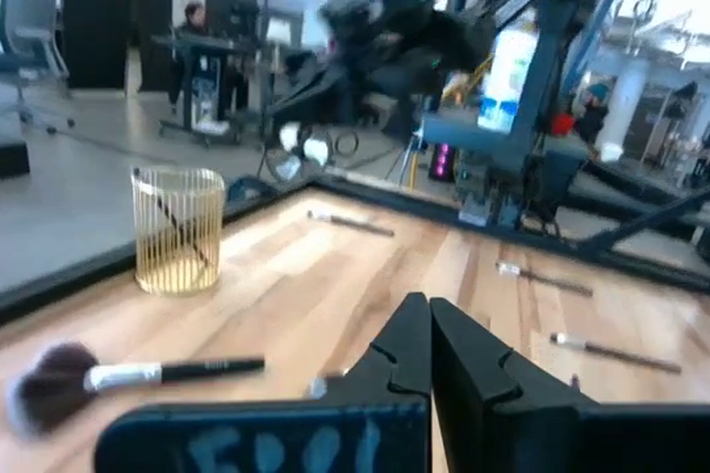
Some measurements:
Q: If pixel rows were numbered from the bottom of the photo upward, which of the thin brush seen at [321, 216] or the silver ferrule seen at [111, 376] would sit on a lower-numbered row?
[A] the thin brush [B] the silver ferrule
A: [B] the silver ferrule
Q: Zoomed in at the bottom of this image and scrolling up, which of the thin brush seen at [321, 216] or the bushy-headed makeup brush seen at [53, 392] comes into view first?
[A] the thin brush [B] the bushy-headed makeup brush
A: [B] the bushy-headed makeup brush
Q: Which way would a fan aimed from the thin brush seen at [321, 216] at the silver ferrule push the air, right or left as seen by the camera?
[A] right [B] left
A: [B] left
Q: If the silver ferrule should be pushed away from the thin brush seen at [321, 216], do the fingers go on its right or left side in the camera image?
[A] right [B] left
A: [A] right
